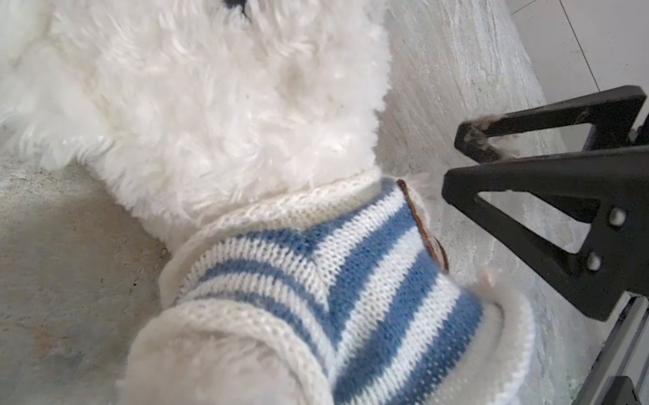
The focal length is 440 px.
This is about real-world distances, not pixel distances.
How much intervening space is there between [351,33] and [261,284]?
0.243ft

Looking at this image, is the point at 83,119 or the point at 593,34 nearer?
the point at 83,119

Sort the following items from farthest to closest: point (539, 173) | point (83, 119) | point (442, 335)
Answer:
point (539, 173), point (442, 335), point (83, 119)

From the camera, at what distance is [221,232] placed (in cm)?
13.3

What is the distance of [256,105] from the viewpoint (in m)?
0.130

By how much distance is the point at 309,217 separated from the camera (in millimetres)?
137

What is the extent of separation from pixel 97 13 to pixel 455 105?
38.1 centimetres

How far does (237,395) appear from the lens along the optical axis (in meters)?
0.090

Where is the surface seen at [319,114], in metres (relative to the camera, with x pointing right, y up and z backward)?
(-0.003, 0.025, -0.136)

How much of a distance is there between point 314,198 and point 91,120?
73mm

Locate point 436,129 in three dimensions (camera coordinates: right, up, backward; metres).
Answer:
(0.092, 0.059, -0.406)

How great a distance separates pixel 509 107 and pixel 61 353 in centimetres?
52.7

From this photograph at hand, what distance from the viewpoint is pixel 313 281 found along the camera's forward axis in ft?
0.409

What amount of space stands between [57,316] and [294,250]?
0.306ft

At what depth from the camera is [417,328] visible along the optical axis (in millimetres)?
140

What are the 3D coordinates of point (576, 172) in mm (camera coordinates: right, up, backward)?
(95, 11, -195)

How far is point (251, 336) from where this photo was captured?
0.101 meters

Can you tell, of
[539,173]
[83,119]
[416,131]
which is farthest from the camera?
[416,131]

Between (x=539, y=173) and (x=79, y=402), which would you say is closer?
(x=79, y=402)

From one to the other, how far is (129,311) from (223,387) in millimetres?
95

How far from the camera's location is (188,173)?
0.130 metres

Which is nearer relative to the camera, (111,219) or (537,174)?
(111,219)

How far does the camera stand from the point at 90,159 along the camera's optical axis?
0.432 ft
